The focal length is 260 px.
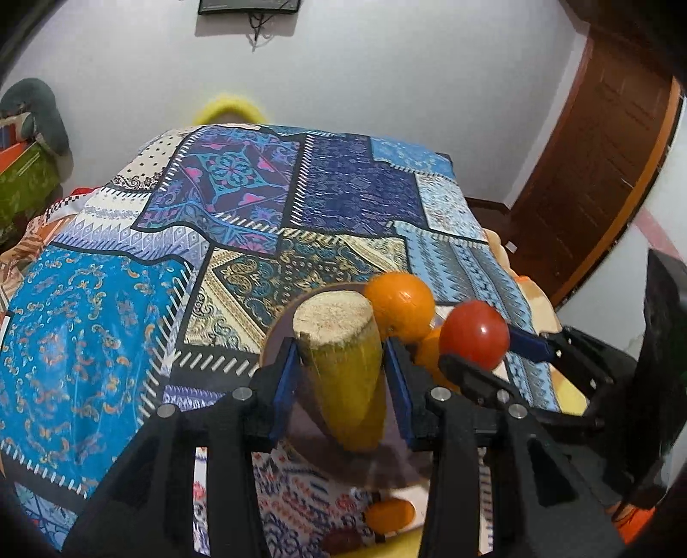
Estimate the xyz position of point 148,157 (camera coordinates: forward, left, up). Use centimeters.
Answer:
(29.0, 29.8, 18.2)

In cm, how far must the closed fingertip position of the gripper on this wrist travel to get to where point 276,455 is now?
10.4

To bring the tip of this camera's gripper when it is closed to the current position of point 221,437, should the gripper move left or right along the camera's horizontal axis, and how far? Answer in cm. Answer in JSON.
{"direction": "left", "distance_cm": 3.2}

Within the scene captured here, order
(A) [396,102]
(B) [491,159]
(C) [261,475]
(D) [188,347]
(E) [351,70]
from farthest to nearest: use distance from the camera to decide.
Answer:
(B) [491,159]
(A) [396,102]
(E) [351,70]
(D) [188,347]
(C) [261,475]

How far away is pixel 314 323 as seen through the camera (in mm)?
106

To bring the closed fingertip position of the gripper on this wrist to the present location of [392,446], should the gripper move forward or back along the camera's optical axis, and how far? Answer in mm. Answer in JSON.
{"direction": "forward", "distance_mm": 37}

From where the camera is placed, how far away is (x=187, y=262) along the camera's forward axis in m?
0.223

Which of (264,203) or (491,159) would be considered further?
(491,159)

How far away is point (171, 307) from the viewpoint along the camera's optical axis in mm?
192

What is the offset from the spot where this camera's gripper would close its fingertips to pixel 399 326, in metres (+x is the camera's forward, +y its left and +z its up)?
(0.072, -0.043, -0.004)

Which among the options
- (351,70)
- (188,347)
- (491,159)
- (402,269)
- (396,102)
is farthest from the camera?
(491,159)

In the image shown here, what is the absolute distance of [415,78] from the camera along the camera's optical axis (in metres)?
0.979

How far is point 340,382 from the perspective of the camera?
10.2cm

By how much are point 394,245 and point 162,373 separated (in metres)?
0.294

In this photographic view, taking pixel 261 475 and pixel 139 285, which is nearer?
pixel 261 475

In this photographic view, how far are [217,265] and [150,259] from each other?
0.254ft

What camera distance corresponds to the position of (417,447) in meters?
0.063

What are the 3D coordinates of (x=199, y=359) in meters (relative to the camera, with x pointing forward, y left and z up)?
(0.182, 0.116, -0.066)

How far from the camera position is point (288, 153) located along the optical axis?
40.3cm

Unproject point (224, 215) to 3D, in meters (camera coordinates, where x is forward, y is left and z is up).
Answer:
(0.290, 0.145, 0.074)

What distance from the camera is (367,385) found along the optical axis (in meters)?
0.107

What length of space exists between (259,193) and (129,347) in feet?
0.847

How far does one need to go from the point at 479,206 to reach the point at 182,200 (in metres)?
2.063

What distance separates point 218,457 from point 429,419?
59 millimetres

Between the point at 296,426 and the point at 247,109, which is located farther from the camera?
the point at 247,109

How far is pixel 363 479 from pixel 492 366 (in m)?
0.110

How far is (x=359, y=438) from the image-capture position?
0.132 metres
